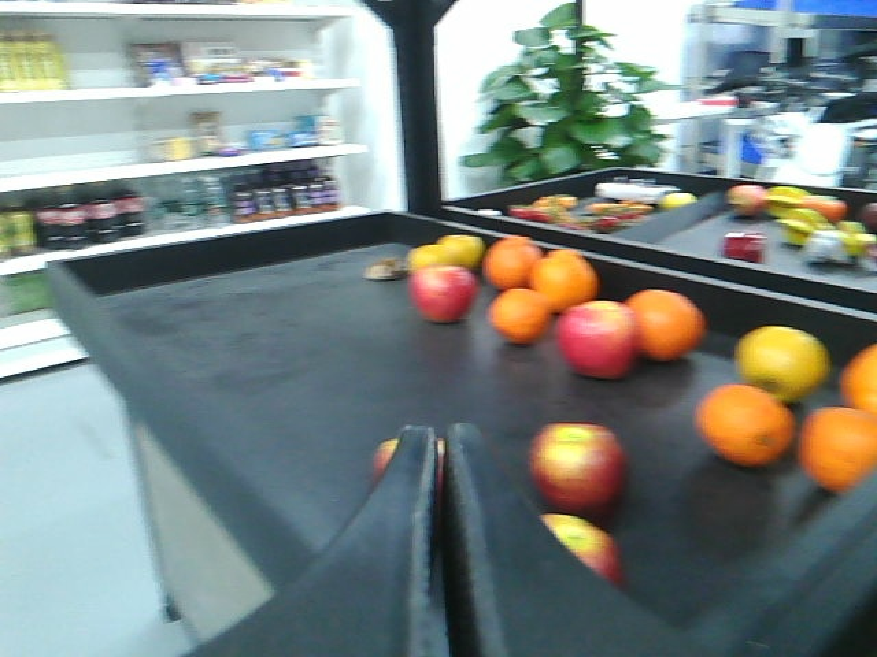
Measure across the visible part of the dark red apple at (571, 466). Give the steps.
True span: about 7.5 cm
Opposite edges: (529, 458), (625, 477)
Apparent span = sqrt((625 - 529)^2 + (477 - 458)^2) = 98 px
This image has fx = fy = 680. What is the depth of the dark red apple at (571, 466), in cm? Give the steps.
Distance from the camera = focal length * true span / apparent span = 680 * 7.5 / 98 = 52.0 cm
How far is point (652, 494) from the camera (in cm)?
60.0
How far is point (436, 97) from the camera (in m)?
1.442
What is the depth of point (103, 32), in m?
2.730
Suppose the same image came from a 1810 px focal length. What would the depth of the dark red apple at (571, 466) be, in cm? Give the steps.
Distance from the camera = focal length * true span / apparent span = 1810 * 7.5 / 98 = 138.5 cm
